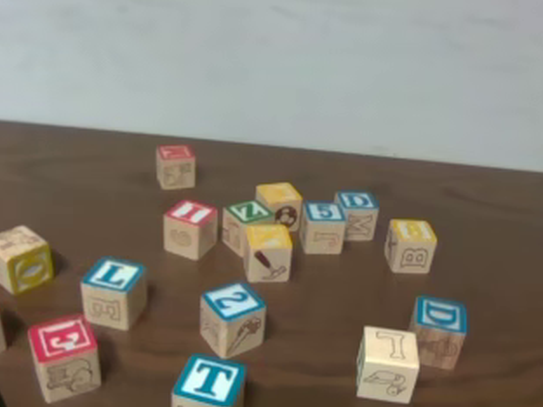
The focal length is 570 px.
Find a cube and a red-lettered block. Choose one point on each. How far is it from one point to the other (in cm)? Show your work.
Cube: at (209, 388), depth ≈ 27.9 cm
Red-lettered block: at (65, 346), depth ≈ 29.2 cm
Gap across the image ≈ 7.9 cm
Depth gap = 29.2 - 27.9 = 1.3 cm
Straight-line distance = sqrt(gap across the image^2 + depth gap^2) = sqrt(7.9^2 + 1.3^2) = 8.0 cm
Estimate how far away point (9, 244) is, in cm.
36.3
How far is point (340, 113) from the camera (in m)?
0.609
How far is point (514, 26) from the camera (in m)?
0.562
